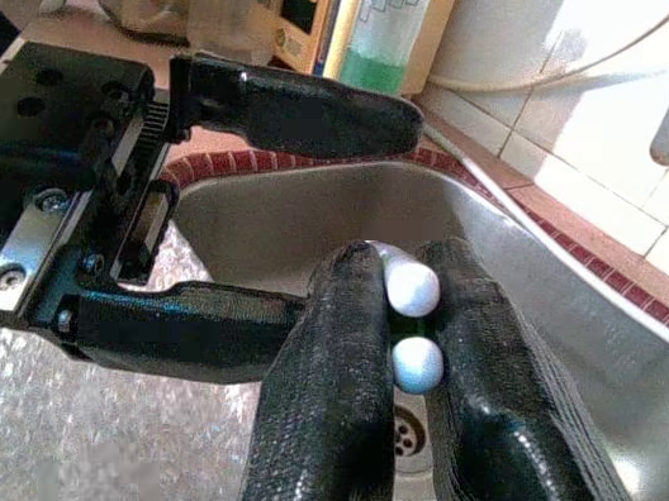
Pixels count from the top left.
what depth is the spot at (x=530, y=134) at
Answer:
53.2 centimetres
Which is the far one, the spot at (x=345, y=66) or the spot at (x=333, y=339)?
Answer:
the spot at (x=345, y=66)
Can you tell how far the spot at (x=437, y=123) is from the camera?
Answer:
59.9 centimetres
